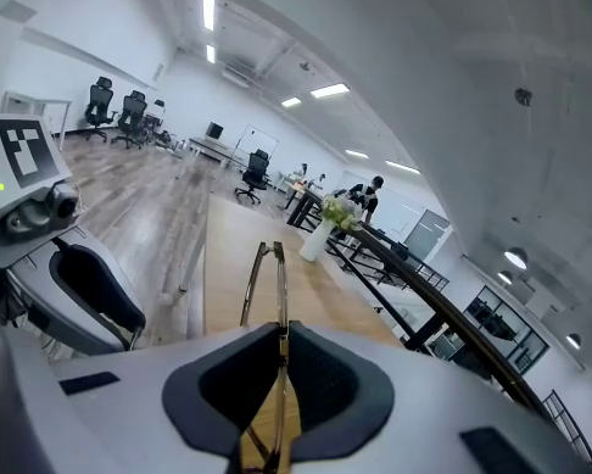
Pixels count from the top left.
**Distance of the spot at x=405, y=190 relative to the spot at x=206, y=160? Report lengths in m. Digits only.**
6.43

**is the spot at x=433, y=200 closer than 7 meters to the camera**
Yes

**camera to the spot at x=206, y=160 distance pls
Report lengths in m. Digits only.**
5.39

**Taking the spot at x=417, y=110 as the reference, how far behind it is the spot at x=441, y=205 in depth? Report lengths in m. Digits only.**
1.47

**Estimate, in the real 3D scene, the distance from the spot at x=280, y=132 to the spot at x=441, y=205. Report lengths in m. Digits only.**
5.03

